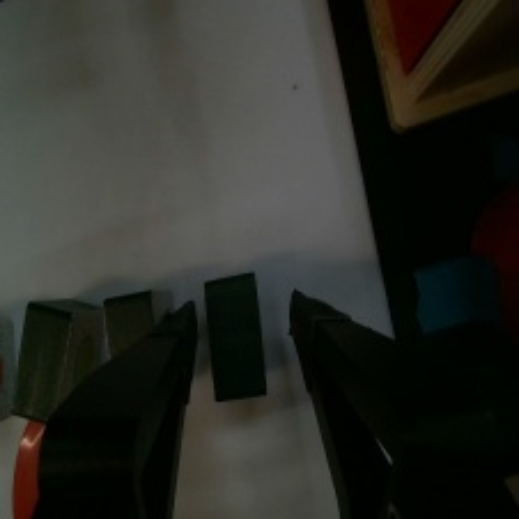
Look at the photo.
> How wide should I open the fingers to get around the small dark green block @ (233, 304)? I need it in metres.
0.022 m
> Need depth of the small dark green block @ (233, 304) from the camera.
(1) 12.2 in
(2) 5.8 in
2
